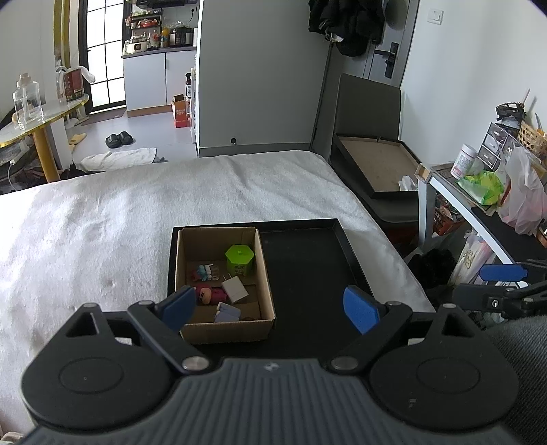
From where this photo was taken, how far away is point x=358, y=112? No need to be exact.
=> 37 inches
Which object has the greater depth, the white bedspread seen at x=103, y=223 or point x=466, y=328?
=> the white bedspread seen at x=103, y=223
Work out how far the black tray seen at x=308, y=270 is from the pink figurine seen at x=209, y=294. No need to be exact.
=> 8 inches
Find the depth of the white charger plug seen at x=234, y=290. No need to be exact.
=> 18 inches
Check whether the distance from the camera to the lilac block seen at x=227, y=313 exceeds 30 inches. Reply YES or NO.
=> NO
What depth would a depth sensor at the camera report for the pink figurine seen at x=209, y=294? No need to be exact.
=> 17 inches
